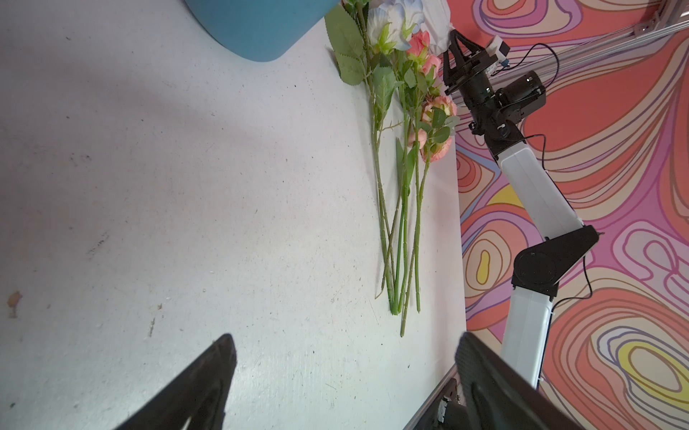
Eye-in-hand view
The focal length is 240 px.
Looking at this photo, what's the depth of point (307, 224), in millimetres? 252
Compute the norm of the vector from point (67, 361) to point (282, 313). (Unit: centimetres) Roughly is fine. 13
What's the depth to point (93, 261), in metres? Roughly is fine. 0.13
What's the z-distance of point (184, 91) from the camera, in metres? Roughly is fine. 0.17
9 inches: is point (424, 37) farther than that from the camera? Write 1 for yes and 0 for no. 1
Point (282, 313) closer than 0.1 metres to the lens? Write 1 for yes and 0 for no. 0
